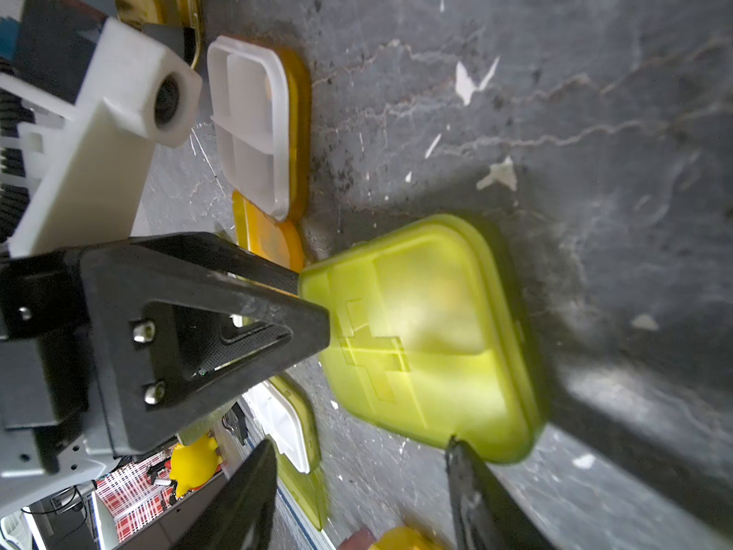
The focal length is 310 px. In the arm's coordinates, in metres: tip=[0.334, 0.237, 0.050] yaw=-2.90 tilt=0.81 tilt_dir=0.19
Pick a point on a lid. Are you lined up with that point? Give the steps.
Lid: at (425, 363)
Where the gripper would land if lowered vertically: (419, 408)
Error right in the image ≈ 0.000 m
Error up in the image ≈ 0.018 m
Image right, in the arm's axes = (cos(yaw), sin(yaw)) = (cos(-2.90), sin(-2.90)) = (-0.971, -0.239)
Image up, in the arm's axes = (-sin(yaw), cos(yaw)) = (0.239, -0.971)
Move = error right × image right + error up × image up = 0.000 × (-0.971, -0.239) + 0.018 × (0.239, -0.971) = (0.004, -0.017) m
New position = tip + move = (0.334, 0.237) + (0.004, -0.017) = (0.338, 0.220) m
Distance to move = √(0.004² + (-0.017)²) = 0.017 m
Lined up (within 0.02 m)? 0.017 < 0.02, so yes
